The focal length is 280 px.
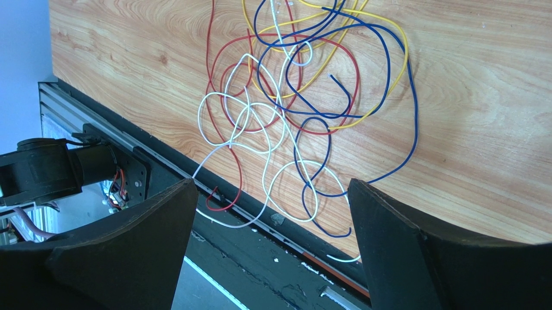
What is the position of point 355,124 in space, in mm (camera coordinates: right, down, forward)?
(69, -25, 232)

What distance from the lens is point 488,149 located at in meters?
0.201

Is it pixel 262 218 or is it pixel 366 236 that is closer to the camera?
pixel 366 236

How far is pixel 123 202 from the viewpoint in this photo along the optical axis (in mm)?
491

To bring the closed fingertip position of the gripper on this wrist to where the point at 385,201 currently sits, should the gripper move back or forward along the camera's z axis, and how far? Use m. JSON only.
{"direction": "back", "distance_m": 0.043}

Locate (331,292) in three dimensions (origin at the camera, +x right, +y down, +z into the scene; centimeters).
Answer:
(6.4, 14.9, 29.8)

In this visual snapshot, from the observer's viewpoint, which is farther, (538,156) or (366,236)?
(538,156)

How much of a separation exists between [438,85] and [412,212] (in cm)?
15.6

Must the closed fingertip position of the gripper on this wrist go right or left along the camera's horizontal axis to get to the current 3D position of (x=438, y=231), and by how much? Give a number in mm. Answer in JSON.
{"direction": "right", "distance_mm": 47}

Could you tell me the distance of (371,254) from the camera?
0.112m

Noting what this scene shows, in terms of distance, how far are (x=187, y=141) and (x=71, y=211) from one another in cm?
46.7

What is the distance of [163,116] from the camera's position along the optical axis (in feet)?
1.305

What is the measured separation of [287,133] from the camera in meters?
0.292

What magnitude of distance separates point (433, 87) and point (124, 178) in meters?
0.465

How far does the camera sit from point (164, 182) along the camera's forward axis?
1.391 feet

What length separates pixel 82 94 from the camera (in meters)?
0.542

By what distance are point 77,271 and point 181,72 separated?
0.335 metres

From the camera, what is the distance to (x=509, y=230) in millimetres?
203

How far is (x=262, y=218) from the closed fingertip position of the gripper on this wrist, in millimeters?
222

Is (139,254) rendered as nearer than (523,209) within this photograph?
Yes

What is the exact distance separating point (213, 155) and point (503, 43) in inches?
11.76

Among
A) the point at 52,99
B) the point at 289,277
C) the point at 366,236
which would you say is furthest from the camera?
the point at 52,99

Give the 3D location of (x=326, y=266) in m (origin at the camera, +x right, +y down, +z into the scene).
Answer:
(0.061, 0.127, 0.314)

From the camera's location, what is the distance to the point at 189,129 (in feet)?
1.223

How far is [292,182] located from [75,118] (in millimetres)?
492

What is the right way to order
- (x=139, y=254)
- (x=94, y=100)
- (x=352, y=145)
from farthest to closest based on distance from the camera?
(x=94, y=100) → (x=352, y=145) → (x=139, y=254)

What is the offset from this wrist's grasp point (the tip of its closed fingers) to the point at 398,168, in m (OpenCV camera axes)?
(0.106, -0.005, 0.083)
